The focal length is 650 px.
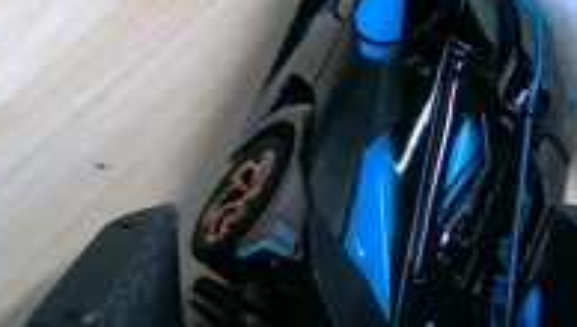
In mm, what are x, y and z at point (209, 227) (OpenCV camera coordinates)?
(-10, 8, 83)

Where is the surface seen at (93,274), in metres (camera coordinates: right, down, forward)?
(-0.022, 0.013, 0.074)

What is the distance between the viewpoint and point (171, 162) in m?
0.129

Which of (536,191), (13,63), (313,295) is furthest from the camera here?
(13,63)

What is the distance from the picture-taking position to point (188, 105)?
13.8 centimetres

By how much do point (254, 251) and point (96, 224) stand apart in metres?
0.053

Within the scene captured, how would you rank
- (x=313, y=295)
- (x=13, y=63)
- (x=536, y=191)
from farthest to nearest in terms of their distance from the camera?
(x=13, y=63) > (x=536, y=191) > (x=313, y=295)

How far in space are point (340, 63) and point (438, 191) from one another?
0.022 m

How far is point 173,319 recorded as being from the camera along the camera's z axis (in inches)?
3.46

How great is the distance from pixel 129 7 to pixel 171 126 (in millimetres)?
32

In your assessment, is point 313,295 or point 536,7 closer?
point 313,295

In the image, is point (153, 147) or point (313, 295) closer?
point (313, 295)

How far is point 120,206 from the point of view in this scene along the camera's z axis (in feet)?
0.394

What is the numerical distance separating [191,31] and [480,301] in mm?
94

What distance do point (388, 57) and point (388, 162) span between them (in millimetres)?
18

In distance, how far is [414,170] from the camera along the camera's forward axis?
0.085 metres

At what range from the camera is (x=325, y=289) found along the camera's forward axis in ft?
0.235

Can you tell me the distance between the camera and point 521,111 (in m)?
0.095

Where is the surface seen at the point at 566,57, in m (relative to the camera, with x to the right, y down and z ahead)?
(0.050, -0.019, 0.117)

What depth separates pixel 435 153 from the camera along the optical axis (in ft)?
0.284

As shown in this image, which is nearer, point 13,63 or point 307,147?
point 307,147

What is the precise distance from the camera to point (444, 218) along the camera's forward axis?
3.34 inches
